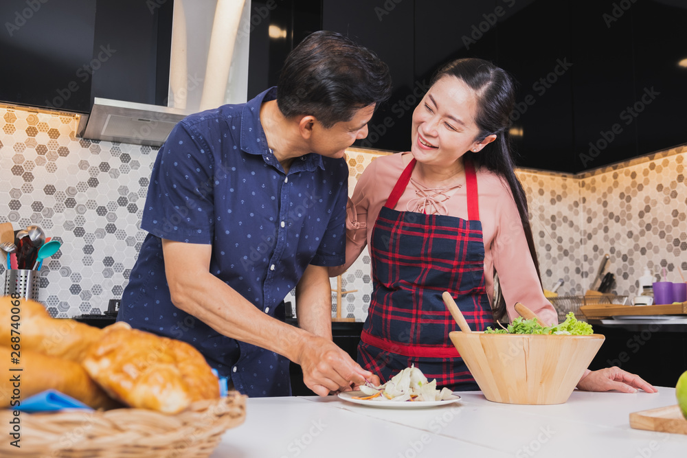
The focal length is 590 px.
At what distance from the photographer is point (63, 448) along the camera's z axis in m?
0.43

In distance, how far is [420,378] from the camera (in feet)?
3.33

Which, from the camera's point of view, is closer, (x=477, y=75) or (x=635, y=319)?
(x=477, y=75)

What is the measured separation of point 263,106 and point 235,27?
4.84ft

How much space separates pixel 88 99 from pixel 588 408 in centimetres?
222

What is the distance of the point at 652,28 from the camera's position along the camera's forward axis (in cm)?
312

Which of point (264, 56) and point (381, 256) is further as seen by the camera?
point (264, 56)

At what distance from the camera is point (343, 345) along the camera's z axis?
2.52m

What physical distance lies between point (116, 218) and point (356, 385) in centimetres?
200

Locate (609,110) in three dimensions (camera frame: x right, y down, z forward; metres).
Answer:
(1.49, -0.66, 3.34)

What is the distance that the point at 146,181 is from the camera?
2836 millimetres

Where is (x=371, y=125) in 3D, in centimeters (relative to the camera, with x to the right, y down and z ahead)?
(14, -52, 300)

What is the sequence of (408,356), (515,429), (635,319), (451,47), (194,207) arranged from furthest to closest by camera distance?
(451,47)
(635,319)
(408,356)
(194,207)
(515,429)

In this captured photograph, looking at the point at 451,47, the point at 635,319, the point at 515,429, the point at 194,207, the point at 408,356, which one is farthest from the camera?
the point at 451,47

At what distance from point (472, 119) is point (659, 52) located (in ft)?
7.00

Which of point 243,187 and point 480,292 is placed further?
point 480,292

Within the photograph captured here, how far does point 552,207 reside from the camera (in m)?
3.77

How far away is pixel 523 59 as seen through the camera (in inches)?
135

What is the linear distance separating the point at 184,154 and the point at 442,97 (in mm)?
669

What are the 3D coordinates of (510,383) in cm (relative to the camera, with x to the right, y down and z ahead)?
(29, 27, 103)

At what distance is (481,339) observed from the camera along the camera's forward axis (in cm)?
101

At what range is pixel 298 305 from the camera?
146cm

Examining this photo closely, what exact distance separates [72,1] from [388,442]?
8.12ft
